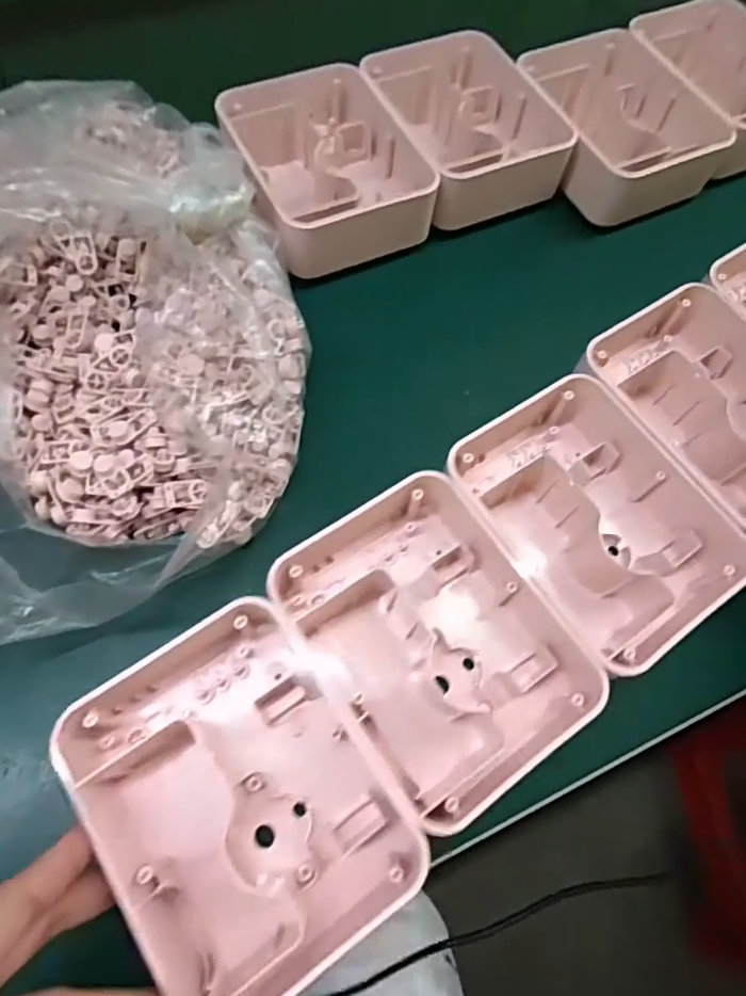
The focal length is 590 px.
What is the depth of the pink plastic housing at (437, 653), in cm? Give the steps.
Opposite edges: (354, 510), (530, 771)
Real size ≈ 14.3 cm
Size in pixels = √((530 − 354)² + (771 − 510)²) = 315 px
Depth = focal length × real size ÷ size in pixels = 590 × 14.3 ÷ 315 = 26.8 cm
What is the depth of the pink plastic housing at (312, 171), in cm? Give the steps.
Opposite edges: (294, 74), (379, 258)
Real size ≈ 12.7 cm
Size in pixels = √((379 − 294)² + (258 − 74)²) = 203 px
Depth = focal length × real size ÷ size in pixels = 590 × 12.7 ÷ 203 = 36.9 cm
